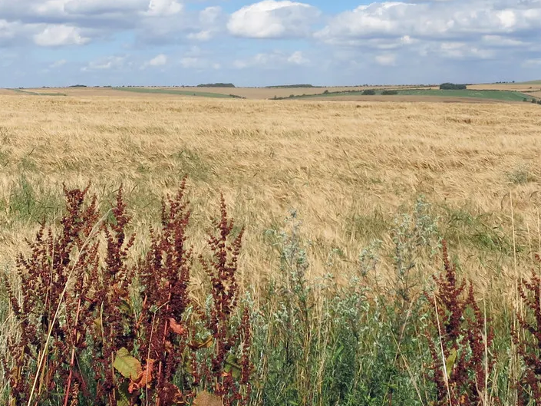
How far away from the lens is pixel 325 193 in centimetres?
1154

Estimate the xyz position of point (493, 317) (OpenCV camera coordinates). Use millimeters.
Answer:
(1565, 784, 4767)

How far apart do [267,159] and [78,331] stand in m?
15.5

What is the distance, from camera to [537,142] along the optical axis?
23627mm

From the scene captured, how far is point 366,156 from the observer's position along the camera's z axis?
1916cm

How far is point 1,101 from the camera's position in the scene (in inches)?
2191

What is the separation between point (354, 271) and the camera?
19.2 feet

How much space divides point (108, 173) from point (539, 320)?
1308 centimetres

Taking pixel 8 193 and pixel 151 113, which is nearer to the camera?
pixel 8 193

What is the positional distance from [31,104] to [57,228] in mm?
45686

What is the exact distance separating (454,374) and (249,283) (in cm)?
317

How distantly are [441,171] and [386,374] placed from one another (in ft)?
43.9

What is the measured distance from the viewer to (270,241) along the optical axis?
290 inches

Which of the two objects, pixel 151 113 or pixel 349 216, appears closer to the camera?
pixel 349 216

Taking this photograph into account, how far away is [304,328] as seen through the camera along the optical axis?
157 inches

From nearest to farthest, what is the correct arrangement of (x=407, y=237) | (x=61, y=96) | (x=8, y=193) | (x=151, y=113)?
1. (x=407, y=237)
2. (x=8, y=193)
3. (x=151, y=113)
4. (x=61, y=96)

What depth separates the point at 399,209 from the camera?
10076 millimetres

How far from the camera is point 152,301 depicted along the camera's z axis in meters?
2.52

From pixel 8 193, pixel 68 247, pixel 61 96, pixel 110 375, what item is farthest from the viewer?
pixel 61 96

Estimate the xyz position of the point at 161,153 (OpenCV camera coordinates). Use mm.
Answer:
(-3050, -1428, 19056)

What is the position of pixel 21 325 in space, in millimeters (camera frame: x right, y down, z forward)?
(-958, 462, 2738)

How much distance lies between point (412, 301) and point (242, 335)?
215cm

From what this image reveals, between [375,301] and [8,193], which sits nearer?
[375,301]
